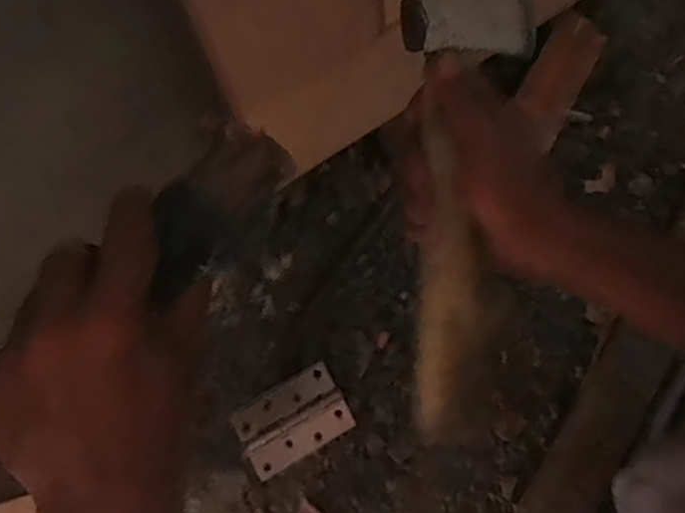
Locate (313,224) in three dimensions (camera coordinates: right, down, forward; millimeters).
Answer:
(-28, -35, 647)

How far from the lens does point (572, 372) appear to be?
0.60 meters

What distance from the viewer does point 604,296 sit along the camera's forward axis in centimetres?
37.0

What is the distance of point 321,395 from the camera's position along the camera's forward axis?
61.2cm

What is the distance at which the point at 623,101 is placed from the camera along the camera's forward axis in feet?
2.07

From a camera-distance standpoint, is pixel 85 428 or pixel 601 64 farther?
pixel 601 64

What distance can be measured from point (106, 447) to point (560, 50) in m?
0.56

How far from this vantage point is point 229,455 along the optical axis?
1.958 ft

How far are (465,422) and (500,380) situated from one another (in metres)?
0.05

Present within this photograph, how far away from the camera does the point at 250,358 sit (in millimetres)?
612

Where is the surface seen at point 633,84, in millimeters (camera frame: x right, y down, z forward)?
(329, -194, 635)

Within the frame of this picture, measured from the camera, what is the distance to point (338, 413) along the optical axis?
0.61 m

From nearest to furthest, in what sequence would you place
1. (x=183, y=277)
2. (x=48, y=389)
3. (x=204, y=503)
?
(x=48, y=389) < (x=183, y=277) < (x=204, y=503)

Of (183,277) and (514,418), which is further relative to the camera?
(514,418)

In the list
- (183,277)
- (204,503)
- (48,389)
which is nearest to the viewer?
(48,389)

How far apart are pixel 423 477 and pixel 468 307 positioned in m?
0.30

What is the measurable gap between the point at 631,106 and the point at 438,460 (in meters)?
0.43

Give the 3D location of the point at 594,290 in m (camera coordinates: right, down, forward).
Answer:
(0.159, 0.022, 0.367)

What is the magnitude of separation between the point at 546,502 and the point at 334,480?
0.20 meters

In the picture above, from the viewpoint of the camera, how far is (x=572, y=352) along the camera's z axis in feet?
2.00

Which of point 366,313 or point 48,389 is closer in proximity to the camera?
point 48,389

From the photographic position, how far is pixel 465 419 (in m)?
0.60

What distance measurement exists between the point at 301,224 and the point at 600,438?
0.36 meters
